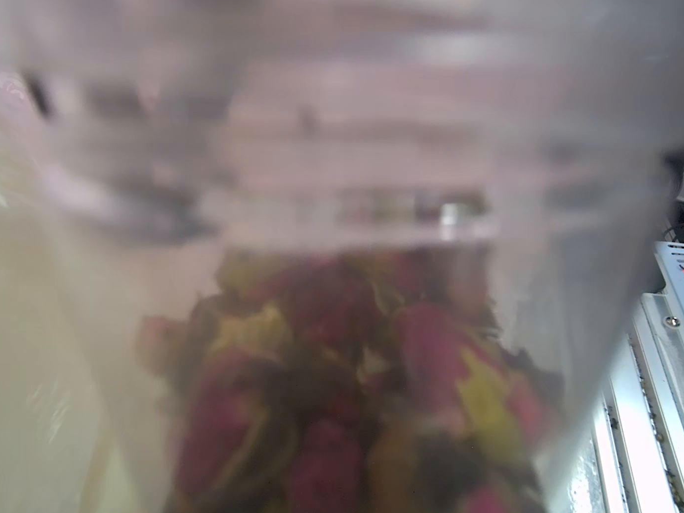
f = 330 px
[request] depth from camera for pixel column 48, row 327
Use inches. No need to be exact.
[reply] 4 inches
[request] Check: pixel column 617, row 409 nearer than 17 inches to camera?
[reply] Yes
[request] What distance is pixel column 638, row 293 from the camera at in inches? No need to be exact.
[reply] 12 inches
